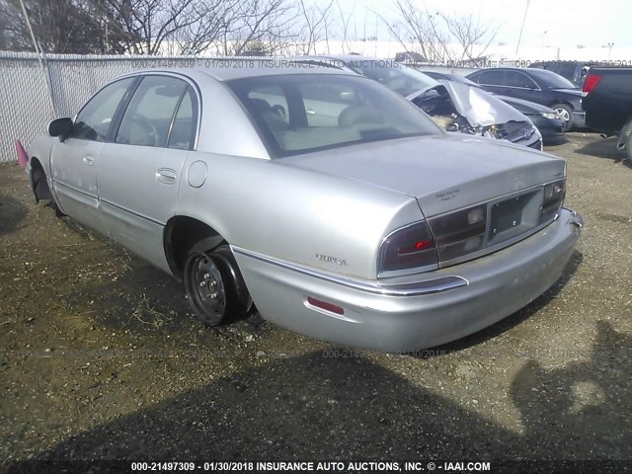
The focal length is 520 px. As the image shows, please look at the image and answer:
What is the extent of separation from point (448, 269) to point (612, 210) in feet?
13.3

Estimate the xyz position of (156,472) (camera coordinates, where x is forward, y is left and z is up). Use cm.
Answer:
(207, 63, -94)

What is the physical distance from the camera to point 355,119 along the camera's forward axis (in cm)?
317

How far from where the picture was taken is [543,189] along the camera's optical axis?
2744 mm

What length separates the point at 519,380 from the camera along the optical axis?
2.59 metres

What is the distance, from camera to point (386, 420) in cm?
233

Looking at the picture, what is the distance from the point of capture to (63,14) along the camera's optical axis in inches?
482

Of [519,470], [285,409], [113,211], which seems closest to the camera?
[519,470]

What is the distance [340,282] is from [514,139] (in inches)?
183

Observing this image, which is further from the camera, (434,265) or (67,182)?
(67,182)

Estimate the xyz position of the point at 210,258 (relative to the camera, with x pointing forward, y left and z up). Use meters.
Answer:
(2.93, 0.59, -0.12)

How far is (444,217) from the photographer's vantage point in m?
2.21

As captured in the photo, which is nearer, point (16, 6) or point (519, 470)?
point (519, 470)

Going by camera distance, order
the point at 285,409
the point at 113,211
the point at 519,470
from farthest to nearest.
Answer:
the point at 113,211 → the point at 285,409 → the point at 519,470

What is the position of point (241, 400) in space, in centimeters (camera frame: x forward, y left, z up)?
(248, 36, -78)

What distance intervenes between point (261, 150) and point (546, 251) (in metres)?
1.55

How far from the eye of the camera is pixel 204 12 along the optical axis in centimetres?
1273

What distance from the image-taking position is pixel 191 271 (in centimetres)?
318

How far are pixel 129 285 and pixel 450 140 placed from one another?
240cm

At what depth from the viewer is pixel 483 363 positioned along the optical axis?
2.72 meters

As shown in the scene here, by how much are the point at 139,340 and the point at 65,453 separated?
890 millimetres

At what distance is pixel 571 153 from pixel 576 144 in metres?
1.34

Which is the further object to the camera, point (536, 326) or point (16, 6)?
point (16, 6)
